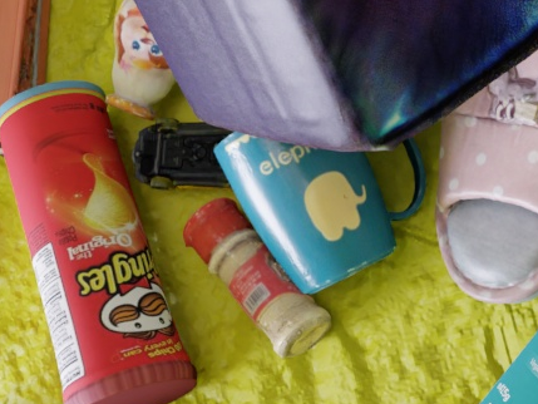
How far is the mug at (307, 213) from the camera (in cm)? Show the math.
Opposite edges: (220, 167), (424, 167)
Physical size ≈ 12.2 cm
Size in pixels = 424 - 220 = 204 px
Focal length ≈ 1150 px
Distance = focal length * physical size / size in pixels = 1150 * 12.2 / 204 = 68.8 cm
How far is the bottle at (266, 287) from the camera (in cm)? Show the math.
Opposite edges: (197, 209), (313, 346)
Physical size ≈ 11.2 cm
Size in pixels = sqrt((313 - 197)^2 + (346 - 209)^2) = 180 px
Distance = focal length * physical size / size in pixels = 1150 * 11.2 / 180 = 71.6 cm
